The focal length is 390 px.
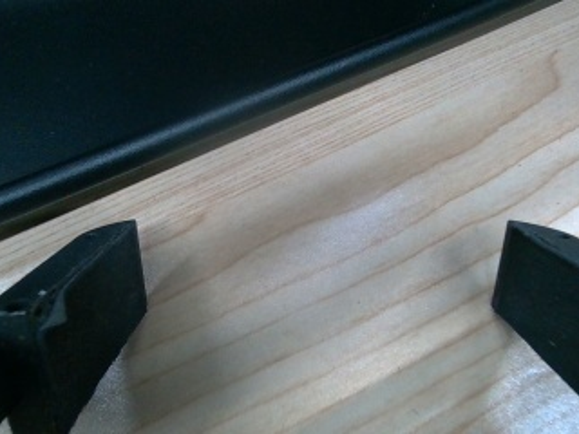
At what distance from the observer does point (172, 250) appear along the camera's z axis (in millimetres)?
129

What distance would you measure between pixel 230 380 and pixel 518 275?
0.082m

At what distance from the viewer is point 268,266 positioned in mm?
128

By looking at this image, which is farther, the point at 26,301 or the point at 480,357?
the point at 480,357

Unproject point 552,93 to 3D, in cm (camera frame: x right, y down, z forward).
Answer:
(10.4, -4.9, 15.7)

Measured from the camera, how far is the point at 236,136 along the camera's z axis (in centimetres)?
14.5

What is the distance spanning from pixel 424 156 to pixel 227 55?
0.086 meters

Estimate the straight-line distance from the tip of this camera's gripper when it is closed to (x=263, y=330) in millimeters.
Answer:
32

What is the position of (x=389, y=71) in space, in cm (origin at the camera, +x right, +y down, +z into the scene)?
(4.0, -5.9, 15.9)

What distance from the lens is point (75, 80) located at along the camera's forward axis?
149mm

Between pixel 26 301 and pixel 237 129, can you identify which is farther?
pixel 237 129

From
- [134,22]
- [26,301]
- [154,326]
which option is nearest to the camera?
[26,301]

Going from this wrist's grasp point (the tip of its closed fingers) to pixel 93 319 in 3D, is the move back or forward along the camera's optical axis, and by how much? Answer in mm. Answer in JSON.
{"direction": "back", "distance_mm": 38}

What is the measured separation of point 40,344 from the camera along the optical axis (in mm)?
61

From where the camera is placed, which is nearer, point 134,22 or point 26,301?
point 26,301

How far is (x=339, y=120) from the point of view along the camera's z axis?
0.488 ft

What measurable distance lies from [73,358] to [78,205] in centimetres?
7.8

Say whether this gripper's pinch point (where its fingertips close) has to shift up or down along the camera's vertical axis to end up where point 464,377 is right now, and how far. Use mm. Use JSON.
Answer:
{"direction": "down", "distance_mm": 41}

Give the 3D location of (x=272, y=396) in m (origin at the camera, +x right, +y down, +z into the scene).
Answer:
(-0.005, 0.053, 0.115)

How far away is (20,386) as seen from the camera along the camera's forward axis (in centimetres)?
6.3

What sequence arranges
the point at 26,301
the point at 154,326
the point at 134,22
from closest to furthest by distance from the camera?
1. the point at 26,301
2. the point at 154,326
3. the point at 134,22

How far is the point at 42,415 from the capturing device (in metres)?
0.064

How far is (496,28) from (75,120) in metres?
0.177

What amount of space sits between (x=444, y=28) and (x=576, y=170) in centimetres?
7.4

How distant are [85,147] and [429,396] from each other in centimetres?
13.9

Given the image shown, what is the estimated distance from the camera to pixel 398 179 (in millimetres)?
141

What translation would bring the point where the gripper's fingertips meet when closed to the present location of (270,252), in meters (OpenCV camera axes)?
(-0.013, 0.004, 0.016)
